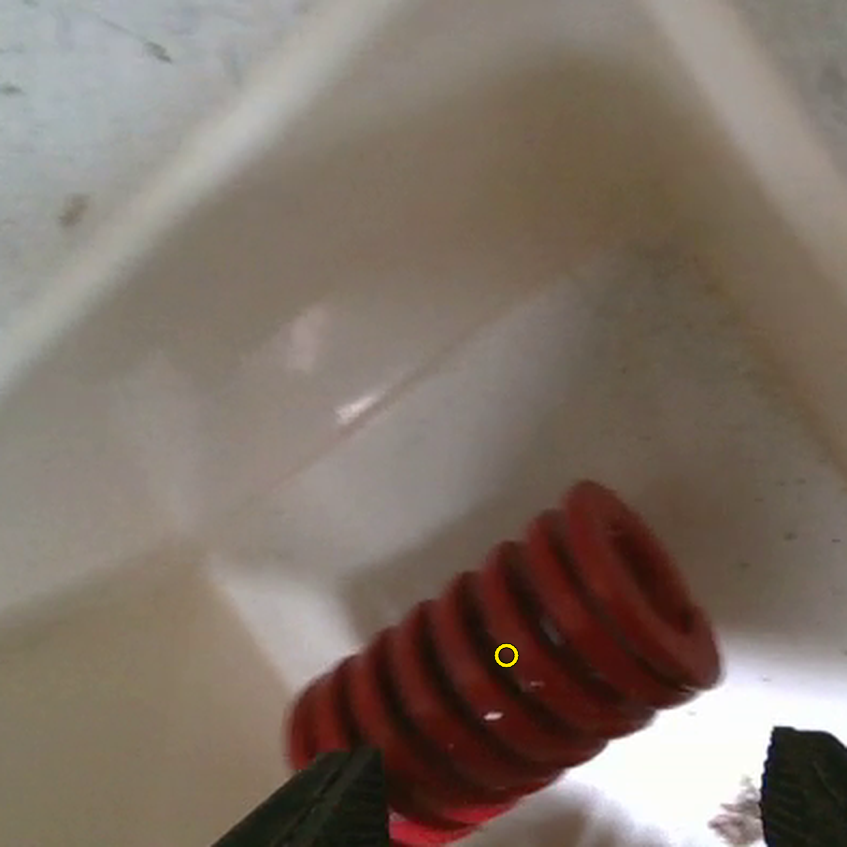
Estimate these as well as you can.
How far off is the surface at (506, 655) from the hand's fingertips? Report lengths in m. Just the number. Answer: 0.015
